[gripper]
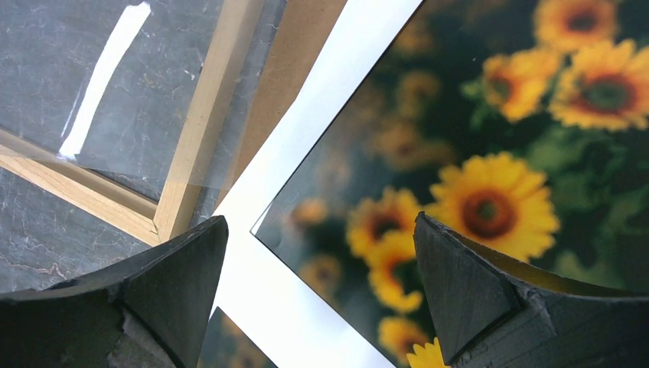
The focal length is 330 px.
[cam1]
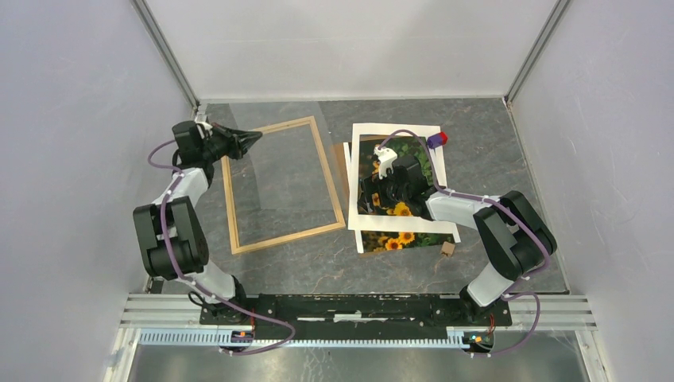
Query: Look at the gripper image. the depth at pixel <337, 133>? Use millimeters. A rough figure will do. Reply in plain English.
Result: Pixel <337, 133> has a depth from the camera of 183 millimeters.
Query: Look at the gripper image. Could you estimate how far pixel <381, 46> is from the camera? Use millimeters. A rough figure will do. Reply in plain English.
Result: The distance between the lens and pixel <381, 46> is 176 millimeters.
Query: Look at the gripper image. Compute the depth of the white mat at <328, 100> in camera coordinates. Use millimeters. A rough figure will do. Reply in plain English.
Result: The z-distance from the camera to the white mat at <328, 100> is 184 millimeters.
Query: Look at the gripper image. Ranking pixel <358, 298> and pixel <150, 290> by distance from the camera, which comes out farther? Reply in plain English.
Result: Comparing pixel <358, 298> with pixel <150, 290>, the object at greater depth is pixel <358, 298>.
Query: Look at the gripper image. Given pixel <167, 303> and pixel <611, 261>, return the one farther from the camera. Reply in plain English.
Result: Depth comparison of pixel <167, 303> and pixel <611, 261>: the farther is pixel <611, 261>.
